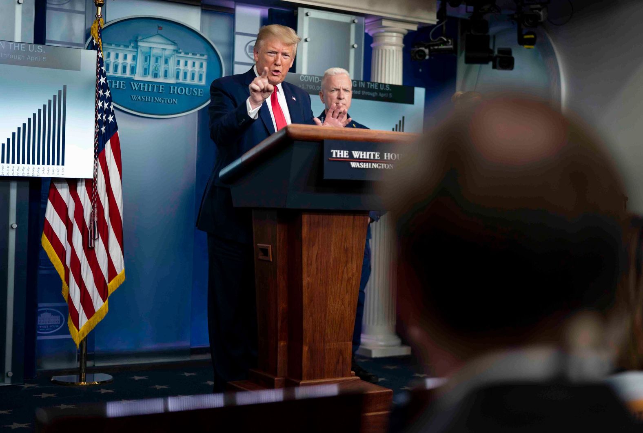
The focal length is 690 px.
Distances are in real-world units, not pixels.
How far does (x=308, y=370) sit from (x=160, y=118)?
2.91 metres

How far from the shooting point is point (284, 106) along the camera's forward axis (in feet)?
8.17

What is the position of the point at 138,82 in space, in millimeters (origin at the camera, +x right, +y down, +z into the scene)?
(-1111, -809, 4160)

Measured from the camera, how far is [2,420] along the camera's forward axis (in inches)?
114

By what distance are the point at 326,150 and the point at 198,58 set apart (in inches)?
116

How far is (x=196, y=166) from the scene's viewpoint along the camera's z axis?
436 centimetres

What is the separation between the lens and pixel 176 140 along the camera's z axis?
14.1 ft

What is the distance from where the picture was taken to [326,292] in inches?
66.3

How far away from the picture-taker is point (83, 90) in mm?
3668

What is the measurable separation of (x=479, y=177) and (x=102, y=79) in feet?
11.9

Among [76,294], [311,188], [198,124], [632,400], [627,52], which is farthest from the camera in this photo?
[627,52]

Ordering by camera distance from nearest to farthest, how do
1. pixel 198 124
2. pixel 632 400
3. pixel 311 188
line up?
1. pixel 632 400
2. pixel 311 188
3. pixel 198 124

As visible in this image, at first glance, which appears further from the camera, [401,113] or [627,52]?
[627,52]

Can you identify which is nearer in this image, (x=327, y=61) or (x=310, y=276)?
(x=310, y=276)

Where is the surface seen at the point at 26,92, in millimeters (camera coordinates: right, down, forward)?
(-1531, -642, 3562)

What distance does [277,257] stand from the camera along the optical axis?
168 centimetres

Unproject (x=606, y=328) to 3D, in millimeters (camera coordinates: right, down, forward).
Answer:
(141, 55, 340)

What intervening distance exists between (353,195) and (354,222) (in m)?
0.07

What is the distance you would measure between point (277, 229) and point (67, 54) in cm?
248

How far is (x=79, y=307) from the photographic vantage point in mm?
3600

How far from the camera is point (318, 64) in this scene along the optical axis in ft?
15.1

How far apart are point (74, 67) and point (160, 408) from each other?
3522mm

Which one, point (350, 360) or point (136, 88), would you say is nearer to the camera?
point (350, 360)
